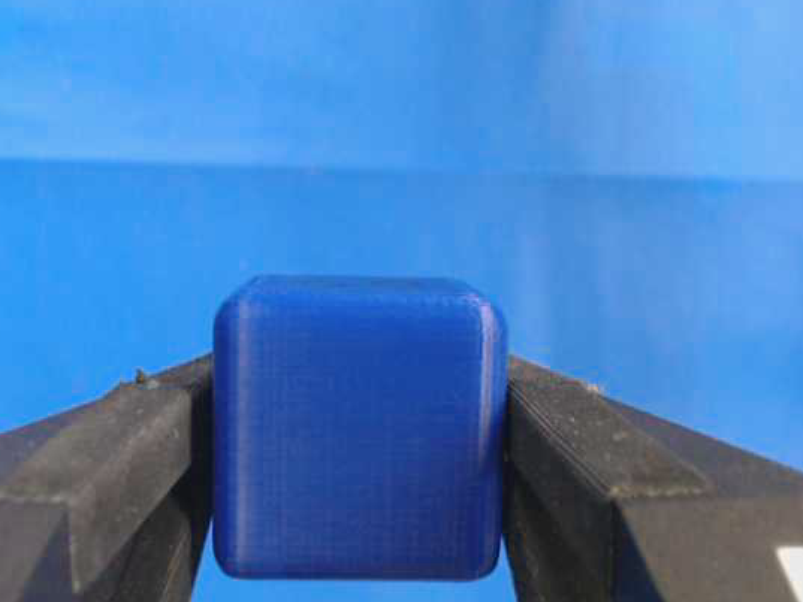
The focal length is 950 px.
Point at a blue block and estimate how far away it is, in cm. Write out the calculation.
Pixel: (355, 427)
Opposite edges: (213, 427), (500, 429)
Span in pixels = sqrt((500 - 213)**2 + (429 - 427)**2) = 287 px
Real span ~ 4.0 cm
Distance = focal length * real span / span in pixels = 950 * 4.0 / 287 = 13.2 cm
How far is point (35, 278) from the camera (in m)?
0.359
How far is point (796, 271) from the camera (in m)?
0.379
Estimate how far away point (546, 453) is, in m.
0.120
